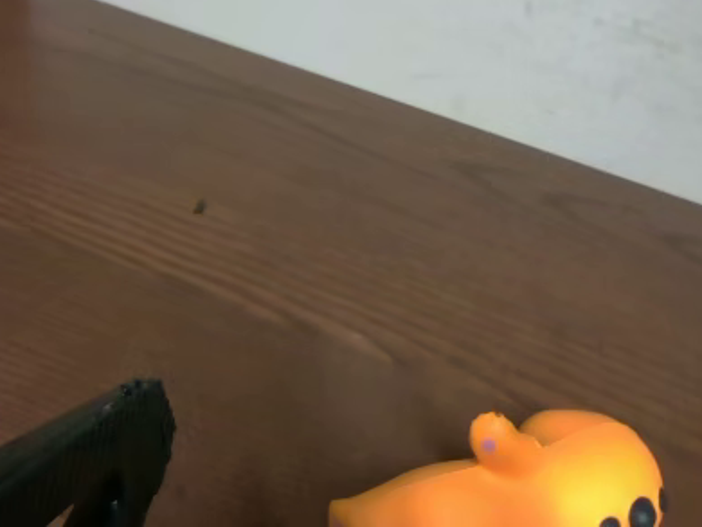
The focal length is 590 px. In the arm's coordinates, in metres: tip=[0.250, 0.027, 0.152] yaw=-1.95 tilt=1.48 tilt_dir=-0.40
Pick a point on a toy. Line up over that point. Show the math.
Toy: at (560, 473)
Where the gripper would land: below the image
Error right in the image ≈ 0.074 m
Error up in the image ≈ 0.065 m
Image right, in the arm's axes = (cos(yaw), sin(yaw)) = (cos(-1.95), sin(-1.95)) = (-0.370, -0.929)
Image up, in the arm's axes = (-sin(yaw), cos(yaw)) = (0.929, -0.370)
Move = error right × image right + error up × image up = 0.074 × (-0.370, -0.929) + 0.065 × (0.929, -0.370) = (0.033, -0.093) m
New position = tip + move = (0.250, 0.027) + (0.033, -0.093) = (0.283, -0.066) m
Distance to move = √(0.033² + (-0.093)²) = 0.099 m
Lined up before moving (within 0.02 m)? 0.099 ≥ 0.02, so no
